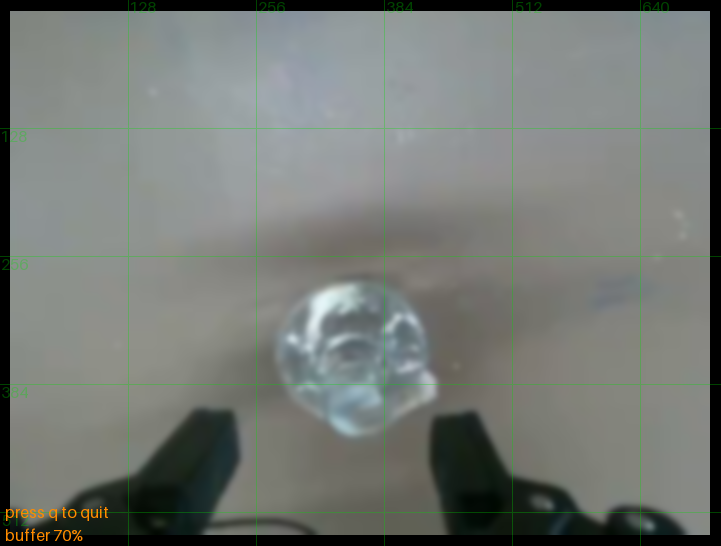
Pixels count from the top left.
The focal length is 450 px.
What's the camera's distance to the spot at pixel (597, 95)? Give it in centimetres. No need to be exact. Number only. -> 25
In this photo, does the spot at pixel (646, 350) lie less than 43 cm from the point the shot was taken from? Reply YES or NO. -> YES
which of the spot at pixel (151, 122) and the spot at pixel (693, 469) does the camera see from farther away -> spot at pixel (693, 469)
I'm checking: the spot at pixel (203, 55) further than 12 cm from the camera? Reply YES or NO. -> YES
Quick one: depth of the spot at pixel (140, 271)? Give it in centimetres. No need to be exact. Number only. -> 27
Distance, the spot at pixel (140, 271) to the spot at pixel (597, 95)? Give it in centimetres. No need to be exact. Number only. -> 28
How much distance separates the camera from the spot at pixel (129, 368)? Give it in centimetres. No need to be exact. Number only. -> 28
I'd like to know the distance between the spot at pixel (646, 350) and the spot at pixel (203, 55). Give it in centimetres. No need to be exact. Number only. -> 32
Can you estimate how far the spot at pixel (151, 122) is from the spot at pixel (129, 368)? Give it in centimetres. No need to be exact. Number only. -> 15
